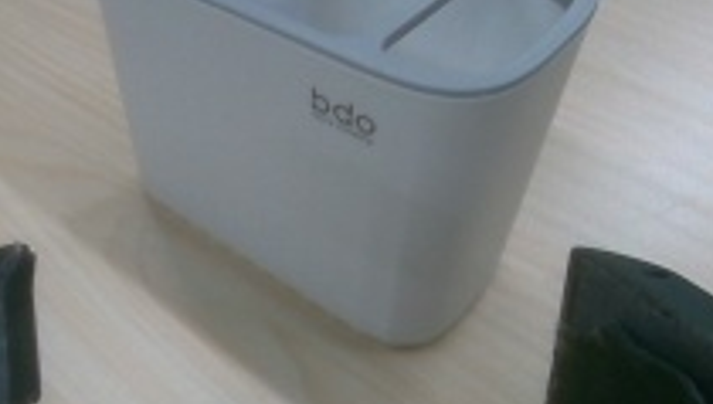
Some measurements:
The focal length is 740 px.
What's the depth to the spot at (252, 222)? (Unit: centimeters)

25.2 centimeters

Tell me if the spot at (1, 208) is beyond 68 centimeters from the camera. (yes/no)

no

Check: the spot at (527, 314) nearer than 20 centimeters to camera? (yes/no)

no

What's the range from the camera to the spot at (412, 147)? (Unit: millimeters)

188 millimeters

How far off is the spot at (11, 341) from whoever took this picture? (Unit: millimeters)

83 millimeters

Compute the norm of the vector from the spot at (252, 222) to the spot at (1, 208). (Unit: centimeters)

11.5 centimeters

